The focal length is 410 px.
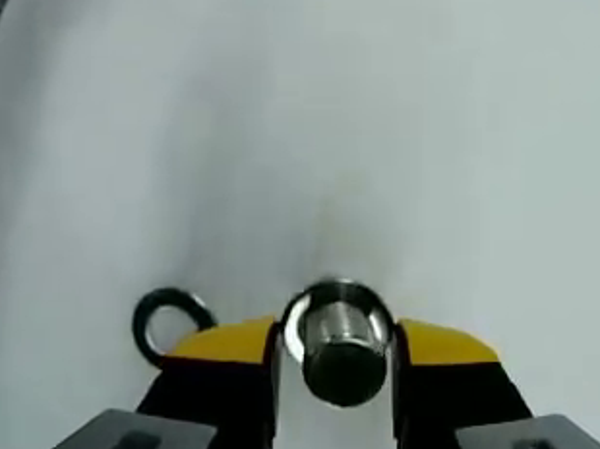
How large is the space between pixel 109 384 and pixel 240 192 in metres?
0.102

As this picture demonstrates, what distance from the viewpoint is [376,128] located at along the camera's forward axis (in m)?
0.153

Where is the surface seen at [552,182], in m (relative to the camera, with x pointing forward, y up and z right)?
(0.149, 0.013, 0.106)

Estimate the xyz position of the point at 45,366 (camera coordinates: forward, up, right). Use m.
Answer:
(0.155, -0.071, -0.116)

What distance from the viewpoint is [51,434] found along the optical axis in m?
0.154

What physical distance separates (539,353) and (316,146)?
12.8 cm

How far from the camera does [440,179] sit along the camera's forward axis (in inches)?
5.95

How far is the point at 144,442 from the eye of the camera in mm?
59

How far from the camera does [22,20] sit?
0.532 ft

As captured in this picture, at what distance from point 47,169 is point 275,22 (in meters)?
0.121

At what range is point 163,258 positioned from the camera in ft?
0.507

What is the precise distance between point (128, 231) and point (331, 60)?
0.351 ft

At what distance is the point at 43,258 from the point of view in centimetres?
15.7

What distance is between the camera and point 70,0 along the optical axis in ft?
0.528
